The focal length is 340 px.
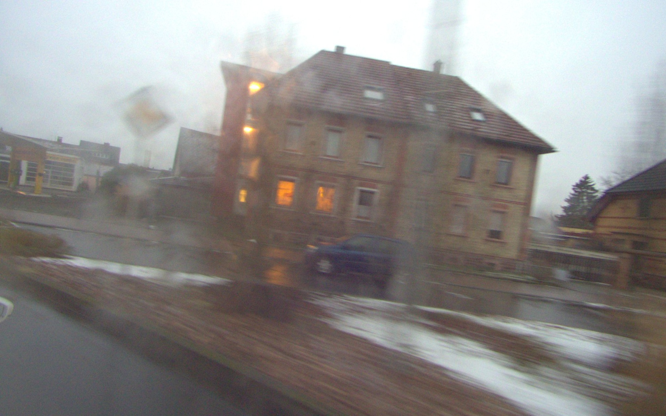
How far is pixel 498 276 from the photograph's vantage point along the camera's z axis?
631 inches

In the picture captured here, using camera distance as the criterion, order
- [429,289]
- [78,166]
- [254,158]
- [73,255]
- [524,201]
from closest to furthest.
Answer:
[429,289]
[254,158]
[73,255]
[524,201]
[78,166]

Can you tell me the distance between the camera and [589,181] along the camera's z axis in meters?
62.4

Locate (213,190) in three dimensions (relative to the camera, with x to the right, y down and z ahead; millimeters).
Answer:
(-1838, -391, 5189)

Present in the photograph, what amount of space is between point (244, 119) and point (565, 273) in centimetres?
1657

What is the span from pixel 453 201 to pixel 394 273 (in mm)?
1601

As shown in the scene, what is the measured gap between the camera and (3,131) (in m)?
23.0

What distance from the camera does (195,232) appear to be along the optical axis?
230 inches

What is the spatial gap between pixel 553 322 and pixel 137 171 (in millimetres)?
25434

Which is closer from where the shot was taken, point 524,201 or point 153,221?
point 153,221

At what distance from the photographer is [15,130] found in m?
23.5

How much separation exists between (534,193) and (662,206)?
53.3ft

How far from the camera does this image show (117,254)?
928 cm

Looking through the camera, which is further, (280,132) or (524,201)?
(524,201)

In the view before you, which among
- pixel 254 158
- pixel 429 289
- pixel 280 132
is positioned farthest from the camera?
pixel 254 158

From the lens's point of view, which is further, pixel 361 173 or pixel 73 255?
pixel 361 173

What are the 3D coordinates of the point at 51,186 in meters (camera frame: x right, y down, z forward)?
(-31.63, -3.30, 38.27)

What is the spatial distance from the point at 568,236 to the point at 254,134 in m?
37.5

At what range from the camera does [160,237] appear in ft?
42.1

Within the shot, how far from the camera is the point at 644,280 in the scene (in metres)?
4.89

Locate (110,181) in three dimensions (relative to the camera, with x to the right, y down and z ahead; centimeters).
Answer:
(-1509, -231, 2302)

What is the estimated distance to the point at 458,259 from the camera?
581cm

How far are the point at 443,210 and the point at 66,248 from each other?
304 inches
